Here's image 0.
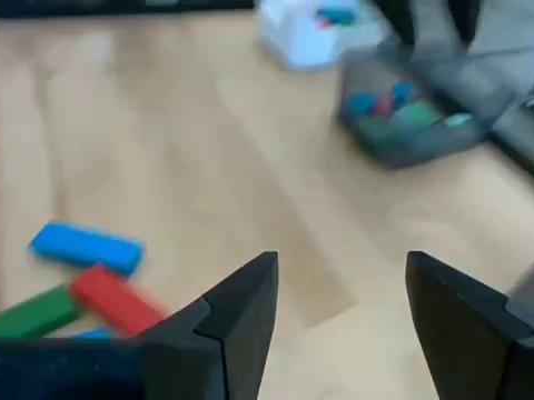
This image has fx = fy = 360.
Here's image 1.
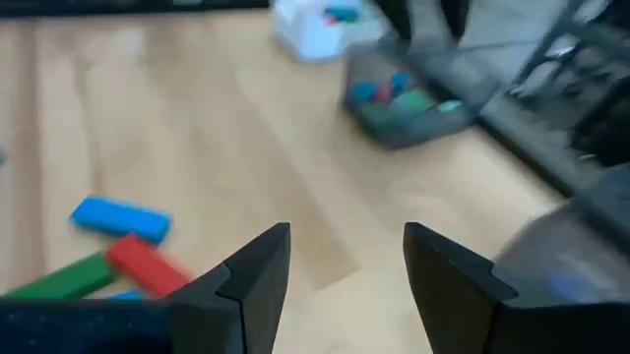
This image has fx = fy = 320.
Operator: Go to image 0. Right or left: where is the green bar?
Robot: left
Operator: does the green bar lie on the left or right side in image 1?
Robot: left
